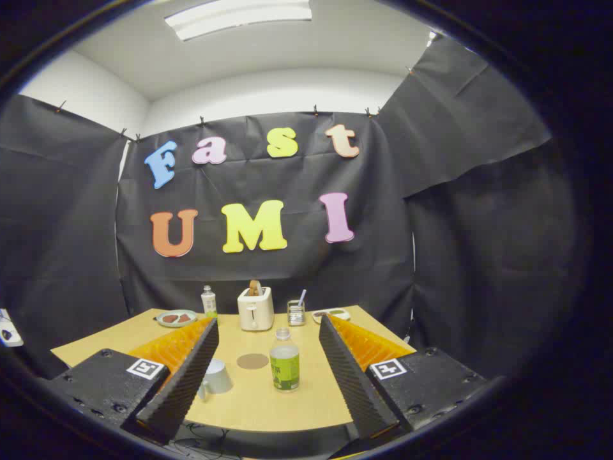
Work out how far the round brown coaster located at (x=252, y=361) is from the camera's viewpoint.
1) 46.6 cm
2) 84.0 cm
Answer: 1) 46.6 cm
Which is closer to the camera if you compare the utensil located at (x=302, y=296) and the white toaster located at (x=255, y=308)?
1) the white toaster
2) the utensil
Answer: 1) the white toaster
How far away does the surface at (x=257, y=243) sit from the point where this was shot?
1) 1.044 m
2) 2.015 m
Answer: 1) 1.044 m
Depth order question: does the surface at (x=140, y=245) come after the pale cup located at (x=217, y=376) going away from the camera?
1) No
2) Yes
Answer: 2) Yes
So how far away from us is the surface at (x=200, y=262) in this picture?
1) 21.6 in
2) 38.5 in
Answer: 2) 38.5 in
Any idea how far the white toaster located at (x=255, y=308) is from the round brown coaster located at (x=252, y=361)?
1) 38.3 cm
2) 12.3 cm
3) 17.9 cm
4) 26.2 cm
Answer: 4) 26.2 cm
